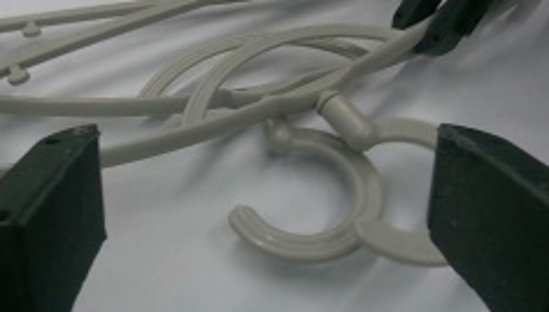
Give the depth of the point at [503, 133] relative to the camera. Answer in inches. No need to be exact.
roughly 10 in
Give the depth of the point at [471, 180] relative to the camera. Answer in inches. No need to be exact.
roughly 4 in
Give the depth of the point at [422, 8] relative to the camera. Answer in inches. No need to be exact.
roughly 10 in
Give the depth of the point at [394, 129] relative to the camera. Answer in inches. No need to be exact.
roughly 9 in
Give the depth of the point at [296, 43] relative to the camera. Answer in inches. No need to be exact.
roughly 11 in
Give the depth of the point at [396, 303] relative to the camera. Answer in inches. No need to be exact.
roughly 8 in
